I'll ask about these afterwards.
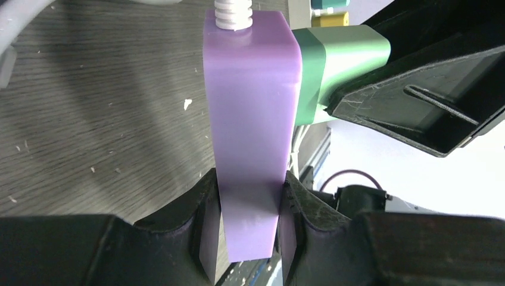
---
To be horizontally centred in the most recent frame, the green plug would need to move left.
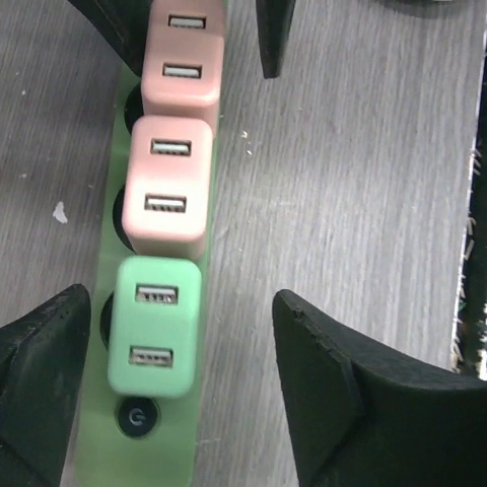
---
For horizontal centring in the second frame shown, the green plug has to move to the right.
